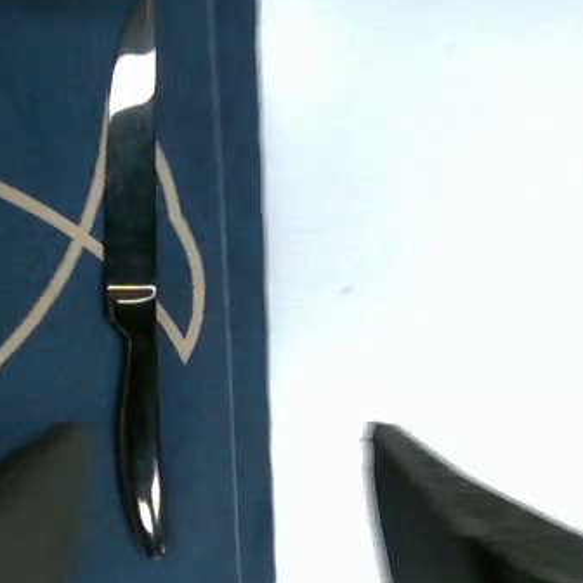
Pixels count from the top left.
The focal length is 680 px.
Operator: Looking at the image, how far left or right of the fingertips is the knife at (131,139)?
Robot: Left 0.038 m
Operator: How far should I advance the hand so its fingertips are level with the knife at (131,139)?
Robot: Approximately 0.135 m
